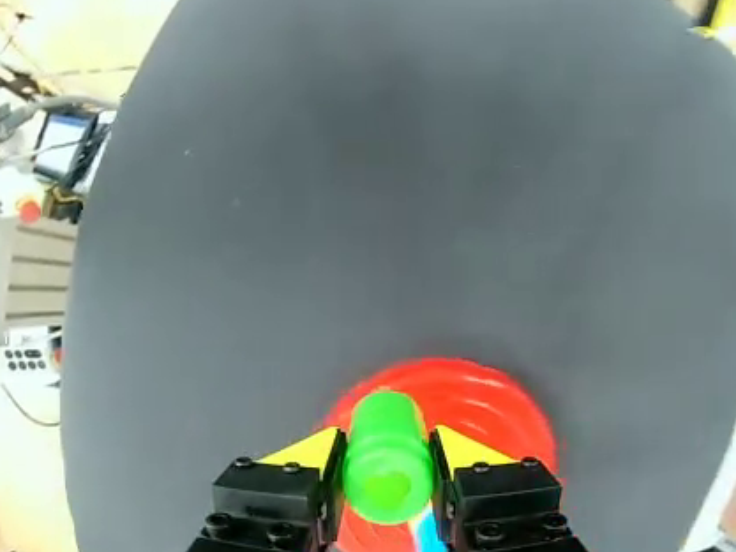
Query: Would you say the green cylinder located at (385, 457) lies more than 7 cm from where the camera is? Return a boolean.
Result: True
